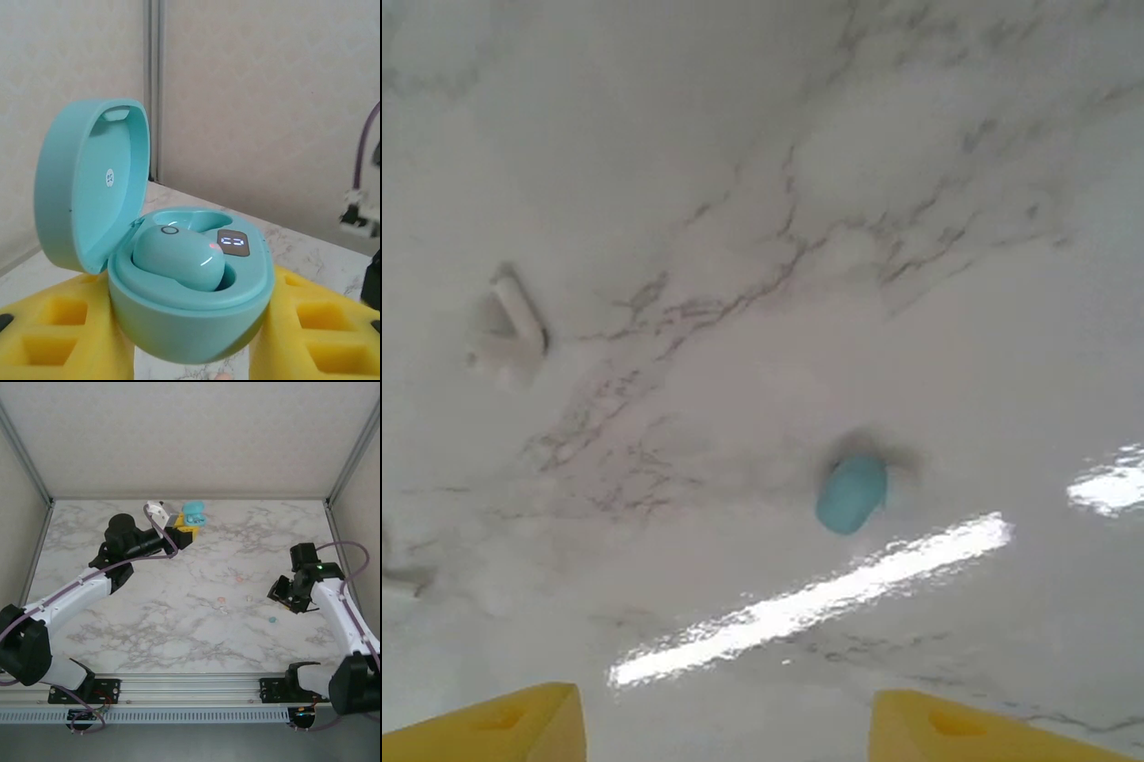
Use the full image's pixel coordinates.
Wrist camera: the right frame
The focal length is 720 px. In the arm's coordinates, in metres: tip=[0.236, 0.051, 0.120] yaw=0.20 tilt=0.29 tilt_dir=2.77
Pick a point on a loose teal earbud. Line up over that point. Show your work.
Loose teal earbud: pixel (852, 492)
Where the gripper would land: (830, 450)
Offset right in the picture ≈ 0.007 m
Offset up in the picture ≈ -0.006 m
Picture right, in the arm's axes = (cos(yaw), sin(yaw)) = (cos(0.20), sin(0.20)) = (0.980, 0.199)
Picture up, in the arm's axes = (-sin(yaw), cos(yaw)) = (-0.199, 0.980)
Move = offset right × picture right + offset up × picture up = 0.007 × (0.980, 0.199) + (-0.006) × (-0.199, 0.980) = (0.008, -0.004) m
New position = tip + move = (0.236, 0.051) + (0.008, -0.004) = (0.244, 0.047) m
Distance to move = √(0.008² + (-0.004)²) = 0.009 m
Lined up to begin with (within 0.02 m)? 0.009 < 0.02, so yes
